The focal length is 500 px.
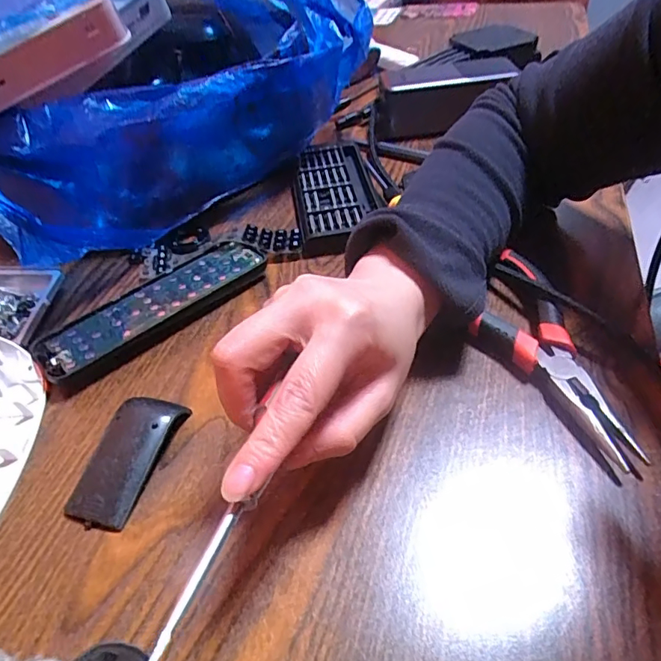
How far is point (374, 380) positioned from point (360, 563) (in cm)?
7.8

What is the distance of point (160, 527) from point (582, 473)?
7.82 inches

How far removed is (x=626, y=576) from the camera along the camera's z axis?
200mm

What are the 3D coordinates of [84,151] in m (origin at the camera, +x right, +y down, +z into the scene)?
(-0.178, -0.130, 0.363)

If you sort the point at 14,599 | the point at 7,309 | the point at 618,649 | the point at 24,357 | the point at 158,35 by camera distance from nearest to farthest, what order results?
the point at 618,649 < the point at 14,599 < the point at 24,357 < the point at 7,309 < the point at 158,35

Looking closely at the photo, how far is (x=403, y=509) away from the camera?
22.9cm

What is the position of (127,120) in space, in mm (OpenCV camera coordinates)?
(-142, -147, 350)

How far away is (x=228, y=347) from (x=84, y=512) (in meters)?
0.117

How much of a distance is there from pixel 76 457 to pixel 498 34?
56.5cm

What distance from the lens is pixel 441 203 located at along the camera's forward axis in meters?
0.290

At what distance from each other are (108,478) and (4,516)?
55 mm

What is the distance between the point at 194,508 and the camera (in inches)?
9.36

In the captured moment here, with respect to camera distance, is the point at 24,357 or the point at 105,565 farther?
the point at 24,357

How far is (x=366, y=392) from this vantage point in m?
0.217

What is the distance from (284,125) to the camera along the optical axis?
41.2 cm

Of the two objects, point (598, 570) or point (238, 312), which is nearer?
point (598, 570)

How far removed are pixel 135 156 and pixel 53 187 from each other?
0.231 ft

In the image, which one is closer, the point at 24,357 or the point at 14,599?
the point at 14,599

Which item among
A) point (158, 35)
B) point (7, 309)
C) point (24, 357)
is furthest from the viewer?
point (158, 35)

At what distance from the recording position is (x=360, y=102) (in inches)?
20.78

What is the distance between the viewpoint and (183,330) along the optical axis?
0.326 m

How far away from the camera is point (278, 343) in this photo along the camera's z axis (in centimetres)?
19.9

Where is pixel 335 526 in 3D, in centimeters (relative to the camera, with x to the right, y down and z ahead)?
(0.2, 8.9, 22.7)
